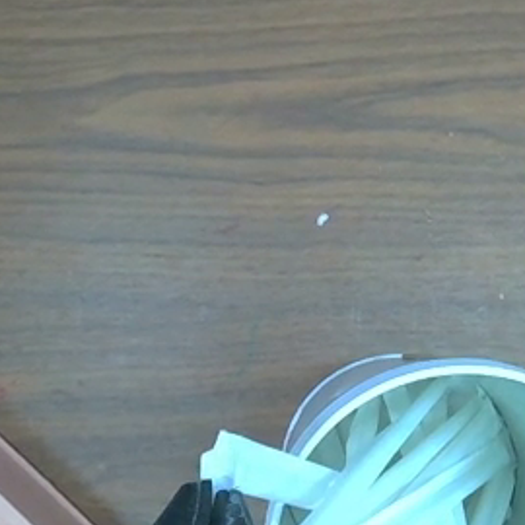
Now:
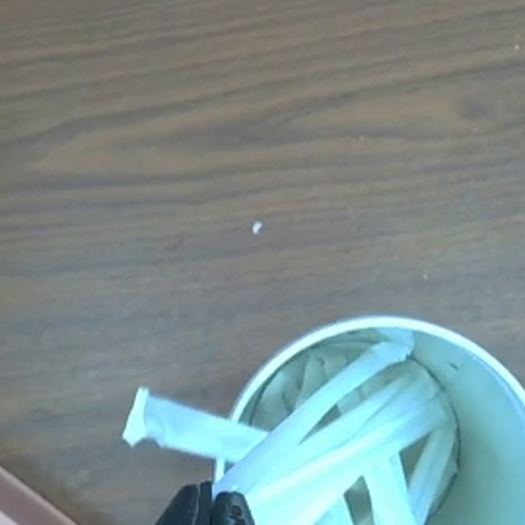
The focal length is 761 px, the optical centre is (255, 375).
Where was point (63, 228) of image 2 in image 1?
[107, 194]
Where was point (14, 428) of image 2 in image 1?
[31, 408]
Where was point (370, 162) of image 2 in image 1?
[457, 161]
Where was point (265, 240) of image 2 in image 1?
[329, 234]
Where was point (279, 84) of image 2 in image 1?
[366, 62]
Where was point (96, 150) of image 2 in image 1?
[153, 112]
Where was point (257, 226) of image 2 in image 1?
[323, 218]
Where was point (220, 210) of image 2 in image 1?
[284, 196]
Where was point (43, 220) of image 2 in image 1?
[87, 183]
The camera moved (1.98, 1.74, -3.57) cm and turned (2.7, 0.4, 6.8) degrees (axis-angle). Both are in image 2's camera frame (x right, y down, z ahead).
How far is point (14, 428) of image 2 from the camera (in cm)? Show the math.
Same point in image 1: (31, 408)
Lens distortion: small
With the camera's turn undone = (31, 408) rotated by (-2.7, -0.4, -6.8) degrees = (32, 471)
Disparity in y = 471 - 428 = 43 px
Pixels from centre = 471 - 375 = 96 px
Depth = (focal length × move down - pixels from centre × move ahead) / disparity = (761 × 1.74 - 96 × (-3.57)) / 43 = (1324.14 - (-342.72)) / 43 = 1666.86 / 43 = 38.8 cm
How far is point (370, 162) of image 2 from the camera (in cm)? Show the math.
Same point in image 1: (457, 161)
Lens distortion: small
With the camera's turn undone = (457, 161) rotated by (-2.7, -0.4, -6.8) degrees = (425, 178)
Disparity in x = 425 - 370 = 55 px
Pixels from centre = 425 - 255 = 170 px
Depth = (focal length × move right - pixels from centre × move ahead) / disparity = (761 × 1.98 - 170 × (-3.57)) / 55 = (1506.78 - (-606.9)) / 55 = 2113.68 / 55 = 38.4 cm
